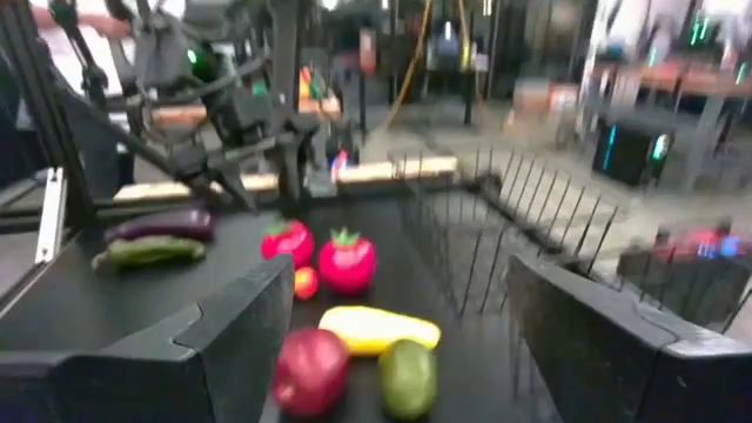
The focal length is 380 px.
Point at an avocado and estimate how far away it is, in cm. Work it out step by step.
Position in the image: (408, 358)
Opposite edges: (381, 380), (436, 380)
Span in the image = 436 − 381 = 55 px
Physical span ≈ 4.4 cm
Depth = focal length × physical span ÷ span in the image = 380 × 4.4 ÷ 55 = 30.4 cm
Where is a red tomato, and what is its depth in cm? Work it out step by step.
Position in the image: (348, 252)
Opposite edges: (334, 290), (360, 238)
Span in the image = √((360 − 334)² + (290 − 238)²) = 58 px
Physical span ≈ 6.8 cm
Depth = focal length × physical span ÷ span in the image = 380 × 6.8 ÷ 58 = 44.6 cm
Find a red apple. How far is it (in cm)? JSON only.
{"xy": [309, 382], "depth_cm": 28.8}
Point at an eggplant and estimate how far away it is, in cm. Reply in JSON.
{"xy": [181, 223], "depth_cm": 53.2}
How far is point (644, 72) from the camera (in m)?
3.16
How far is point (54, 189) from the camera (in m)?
0.58
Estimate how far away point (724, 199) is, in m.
2.91
